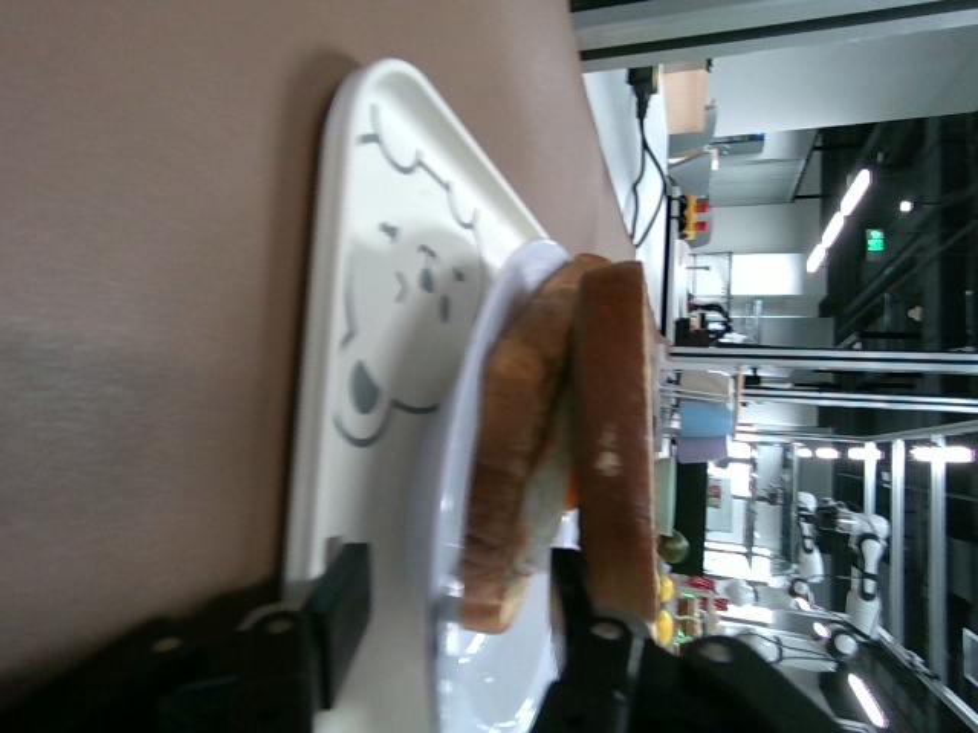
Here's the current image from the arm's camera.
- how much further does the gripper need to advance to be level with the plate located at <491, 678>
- Looks like 0.049 metres.
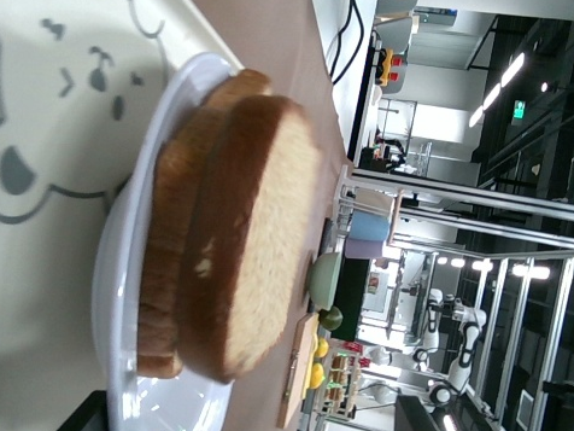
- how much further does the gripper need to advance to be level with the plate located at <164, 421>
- Looks like 0.061 metres.
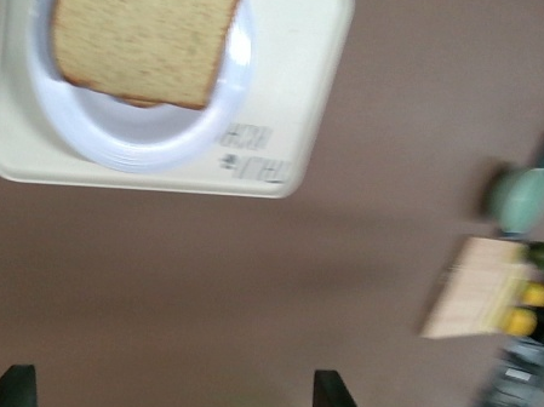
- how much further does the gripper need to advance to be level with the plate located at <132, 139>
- Looks like 0.313 metres.
